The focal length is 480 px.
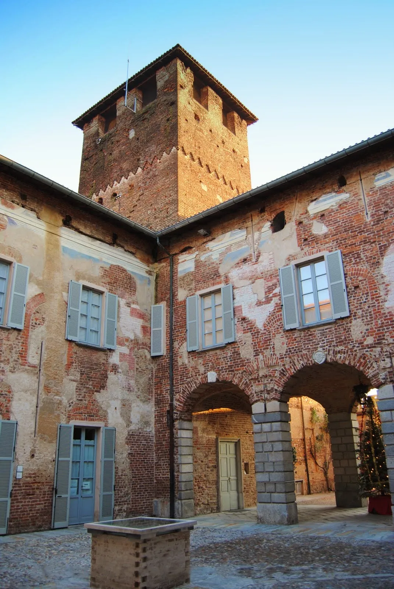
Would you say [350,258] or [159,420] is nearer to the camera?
[350,258]

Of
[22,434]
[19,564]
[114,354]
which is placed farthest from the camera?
[114,354]

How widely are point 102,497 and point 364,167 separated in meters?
9.53

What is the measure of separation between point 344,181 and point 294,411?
10.6 metres

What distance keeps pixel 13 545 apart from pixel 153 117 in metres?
15.5

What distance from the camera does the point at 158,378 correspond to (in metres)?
12.9

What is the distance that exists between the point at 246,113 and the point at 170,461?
53.6ft

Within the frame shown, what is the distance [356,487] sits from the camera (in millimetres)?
12938

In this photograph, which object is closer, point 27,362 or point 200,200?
point 27,362

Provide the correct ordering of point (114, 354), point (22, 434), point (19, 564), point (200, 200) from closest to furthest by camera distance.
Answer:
1. point (19, 564)
2. point (22, 434)
3. point (114, 354)
4. point (200, 200)

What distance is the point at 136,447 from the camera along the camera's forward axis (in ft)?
39.8

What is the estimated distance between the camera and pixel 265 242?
11719 mm

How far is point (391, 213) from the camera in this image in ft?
32.2

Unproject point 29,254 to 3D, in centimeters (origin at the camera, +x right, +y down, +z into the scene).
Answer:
(-386, -92, 1095)

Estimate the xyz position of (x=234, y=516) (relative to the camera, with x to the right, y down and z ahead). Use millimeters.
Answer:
(960, 5671, 12180)

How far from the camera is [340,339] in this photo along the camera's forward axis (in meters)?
9.81

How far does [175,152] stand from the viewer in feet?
56.9

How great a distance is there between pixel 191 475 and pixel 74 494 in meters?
2.99

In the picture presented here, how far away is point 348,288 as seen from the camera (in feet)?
32.7

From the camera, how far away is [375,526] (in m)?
9.13

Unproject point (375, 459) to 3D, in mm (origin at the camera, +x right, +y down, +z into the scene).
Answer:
(4096, 3771, 10906)

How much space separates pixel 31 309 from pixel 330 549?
7603mm
